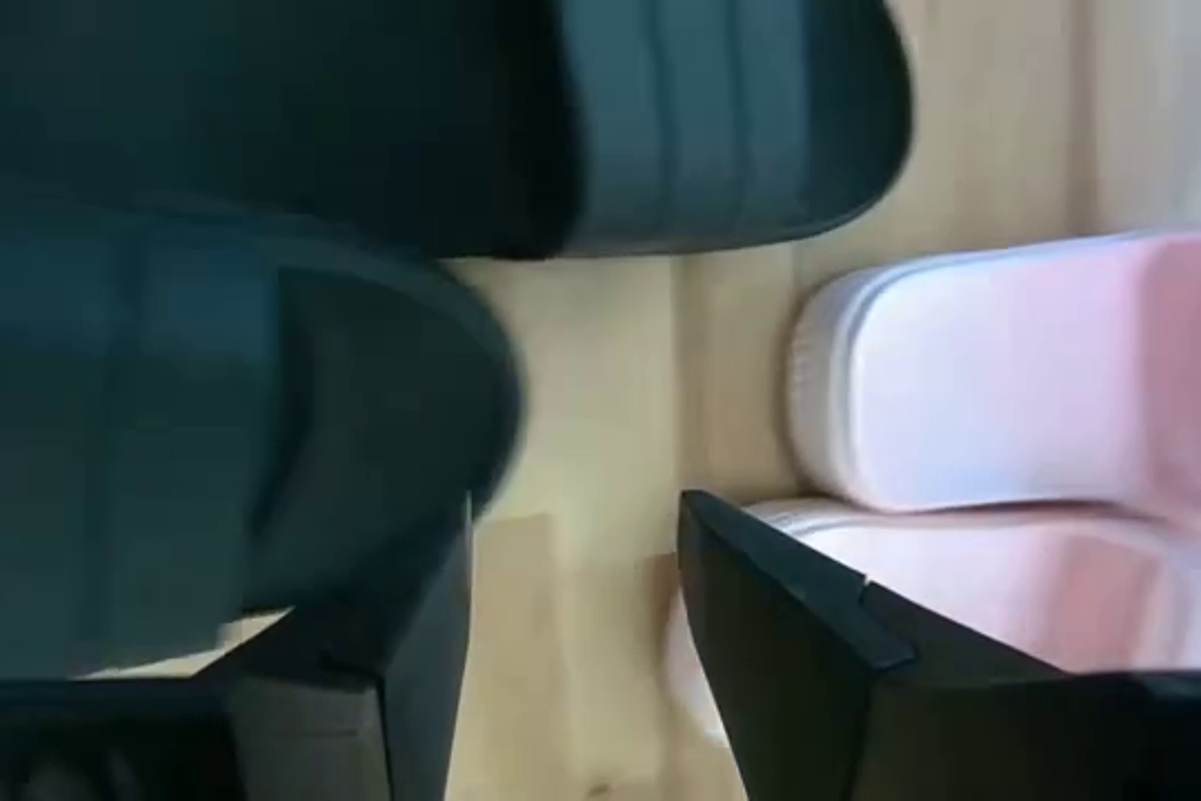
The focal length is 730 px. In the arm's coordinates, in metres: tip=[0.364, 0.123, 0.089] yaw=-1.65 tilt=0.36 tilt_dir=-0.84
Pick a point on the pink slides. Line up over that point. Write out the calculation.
Pink slides: pixel (1015, 381)
Where the gripper would land: (507, 458)
Error right in the image ≈ 0.173 m
Error up in the image ≈ 0.014 m
Image right, in the arm's axes = (cos(yaw), sin(yaw)) = (cos(-1.65), sin(-1.65)) = (-0.079, -0.997)
Image up, in the arm's axes = (-sin(yaw), cos(yaw)) = (0.997, -0.079)
Move = error right × image right + error up × image up = 0.173 × (-0.079, -0.997) + 0.014 × (0.997, -0.079) = (0.000, -0.174) m
Goal = tip + move = (0.364, 0.123) + (0.000, -0.174) = (0.364, -0.051) m
Distance to move = √(0.000² + (-0.174)²) = 0.174 m
Already lined up (within 0.02 m)? 0.174 ≥ 0.02, so no
